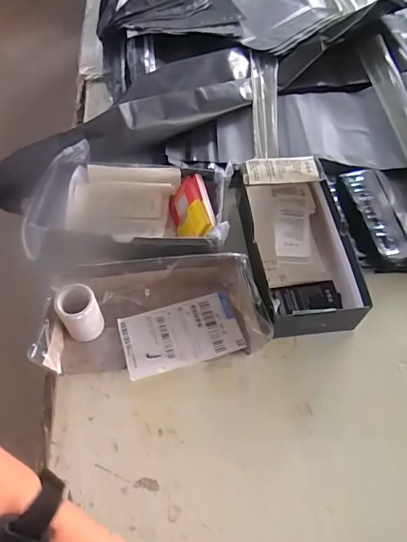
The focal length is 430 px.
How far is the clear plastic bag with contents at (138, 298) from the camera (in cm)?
47.3
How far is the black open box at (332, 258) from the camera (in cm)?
52.4
